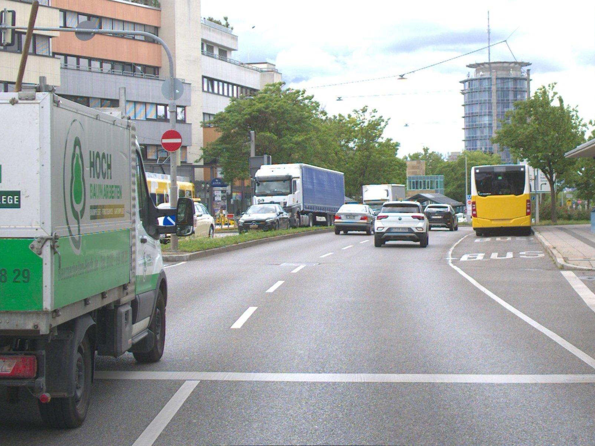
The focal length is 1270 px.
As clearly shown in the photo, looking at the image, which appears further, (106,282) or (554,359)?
(554,359)

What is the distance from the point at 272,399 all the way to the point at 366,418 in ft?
3.41

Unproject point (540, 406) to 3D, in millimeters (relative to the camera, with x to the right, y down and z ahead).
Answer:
(1815, 1365, 9523)

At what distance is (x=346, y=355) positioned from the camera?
12.7 metres

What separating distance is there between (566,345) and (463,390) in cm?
350

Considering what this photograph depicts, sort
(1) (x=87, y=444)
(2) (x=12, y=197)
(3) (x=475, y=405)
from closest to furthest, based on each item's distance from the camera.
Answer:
(2) (x=12, y=197) < (1) (x=87, y=444) < (3) (x=475, y=405)

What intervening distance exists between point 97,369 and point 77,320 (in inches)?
59.3

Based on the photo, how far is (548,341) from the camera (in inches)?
540

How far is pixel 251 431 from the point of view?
28.6ft

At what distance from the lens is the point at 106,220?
8426mm

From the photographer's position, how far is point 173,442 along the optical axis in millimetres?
8102

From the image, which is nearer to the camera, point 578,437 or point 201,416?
point 578,437

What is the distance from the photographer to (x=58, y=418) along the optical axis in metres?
7.68

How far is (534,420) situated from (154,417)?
2.66 m

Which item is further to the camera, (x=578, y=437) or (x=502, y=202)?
(x=502, y=202)

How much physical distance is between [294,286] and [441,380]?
36.1 ft

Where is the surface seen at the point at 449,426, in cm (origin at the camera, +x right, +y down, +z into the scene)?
(104, 139, 874)

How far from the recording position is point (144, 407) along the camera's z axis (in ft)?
30.7

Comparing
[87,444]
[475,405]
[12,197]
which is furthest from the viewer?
[475,405]

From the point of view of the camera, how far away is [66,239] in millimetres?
7222

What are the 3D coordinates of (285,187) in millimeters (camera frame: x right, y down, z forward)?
(-746, -2119, 75770)

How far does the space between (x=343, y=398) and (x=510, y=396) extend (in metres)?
1.30

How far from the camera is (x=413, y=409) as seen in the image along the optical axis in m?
9.45
